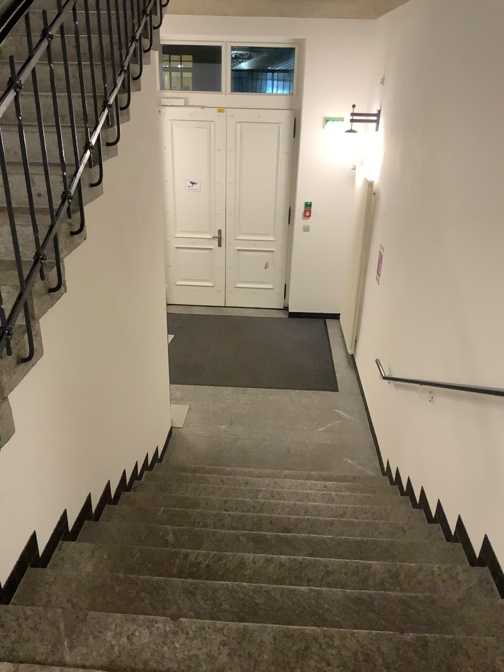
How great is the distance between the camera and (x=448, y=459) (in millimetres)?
3020

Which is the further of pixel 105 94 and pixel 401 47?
pixel 401 47

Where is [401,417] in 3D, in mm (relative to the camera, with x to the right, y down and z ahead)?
(1085, 639, 4012)

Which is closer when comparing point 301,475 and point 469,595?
point 469,595

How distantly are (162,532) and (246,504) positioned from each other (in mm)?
793

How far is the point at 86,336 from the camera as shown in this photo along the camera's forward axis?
2783 millimetres

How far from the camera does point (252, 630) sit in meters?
1.85

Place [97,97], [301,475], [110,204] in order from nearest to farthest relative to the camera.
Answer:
[97,97] → [110,204] → [301,475]

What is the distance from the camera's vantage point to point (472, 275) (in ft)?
9.27

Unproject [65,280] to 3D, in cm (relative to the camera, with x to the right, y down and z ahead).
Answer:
(-82, -21, 247)

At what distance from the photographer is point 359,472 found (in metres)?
4.45

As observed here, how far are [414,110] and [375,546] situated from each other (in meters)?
3.04

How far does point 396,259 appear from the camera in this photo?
450 centimetres

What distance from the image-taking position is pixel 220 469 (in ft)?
14.1

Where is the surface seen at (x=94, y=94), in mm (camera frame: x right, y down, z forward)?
(-688, -1029, 2449)

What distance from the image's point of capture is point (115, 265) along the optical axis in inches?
127

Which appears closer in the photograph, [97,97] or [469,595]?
[469,595]

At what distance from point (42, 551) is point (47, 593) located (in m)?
0.33

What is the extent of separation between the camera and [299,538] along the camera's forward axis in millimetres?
2887

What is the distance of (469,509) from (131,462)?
220cm

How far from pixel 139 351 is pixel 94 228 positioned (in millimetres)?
1305

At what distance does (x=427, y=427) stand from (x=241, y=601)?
1765mm

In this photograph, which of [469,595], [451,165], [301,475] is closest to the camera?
[469,595]
